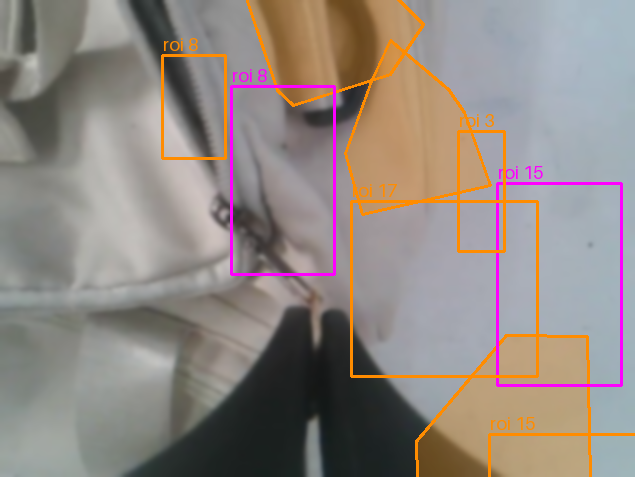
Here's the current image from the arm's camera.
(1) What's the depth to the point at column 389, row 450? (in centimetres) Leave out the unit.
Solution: 6.5
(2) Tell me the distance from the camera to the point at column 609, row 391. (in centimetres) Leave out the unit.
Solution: 29.2
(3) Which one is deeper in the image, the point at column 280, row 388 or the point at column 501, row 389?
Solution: point at column 501, row 389
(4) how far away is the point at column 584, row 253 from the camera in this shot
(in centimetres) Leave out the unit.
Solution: 29.7
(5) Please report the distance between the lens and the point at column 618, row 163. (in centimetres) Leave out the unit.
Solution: 30.2
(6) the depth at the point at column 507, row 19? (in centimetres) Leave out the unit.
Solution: 30.4
